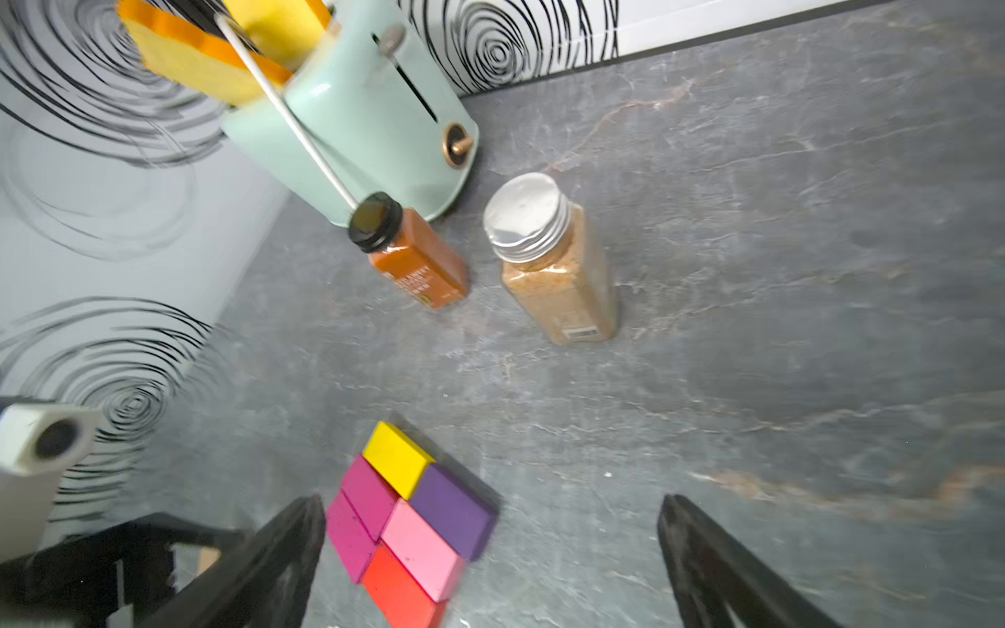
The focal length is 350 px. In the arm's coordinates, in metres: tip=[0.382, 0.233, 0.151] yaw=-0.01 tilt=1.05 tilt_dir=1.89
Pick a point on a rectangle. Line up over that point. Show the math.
Rectangle: at (424, 552)
Going straight down, the gripper lands at: (613, 516)
Error right in the image ≈ -0.123 m
Error up in the image ≈ -0.021 m
Image right, in the arm's axes = (cos(yaw), sin(yaw)) = (cos(-0.01), sin(-0.01)) = (1.000, -0.010)
Image up, in the arm's axes = (-sin(yaw), cos(yaw)) = (0.010, 1.000)
Move = error right × image right + error up × image up = -0.123 × (1.000, -0.010) + (-0.021) × (0.010, 1.000) = (-0.123, -0.020) m
New position = tip + move = (0.382, 0.233) + (-0.123, -0.020) = (0.259, 0.213) m
Distance to move = √((-0.123)² + (-0.020)²) = 0.125 m
Lined up before moving (within 0.02 m)? 0.125 ≥ 0.02, so no
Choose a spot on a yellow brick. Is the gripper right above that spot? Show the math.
Yellow brick: at (392, 454)
Going straight down, the gripper lands at: (613, 516)
Error right in the image ≈ -0.160 m
Error up in the image ≈ 0.038 m
Image right, in the arm's axes = (cos(yaw), sin(yaw)) = (cos(-0.01), sin(-0.01)) = (1.000, -0.010)
Image up, in the arm's axes = (-sin(yaw), cos(yaw)) = (0.010, 1.000)
Move = error right × image right + error up × image up = -0.160 × (1.000, -0.010) + 0.038 × (0.010, 1.000) = (-0.160, 0.040) m
New position = tip + move = (0.382, 0.233) + (-0.160, 0.040) = (0.222, 0.273) m
Distance to move = √((-0.160)² + 0.040²) = 0.165 m
Lined up (within 0.02 m)? 0.165 ≥ 0.02, so no
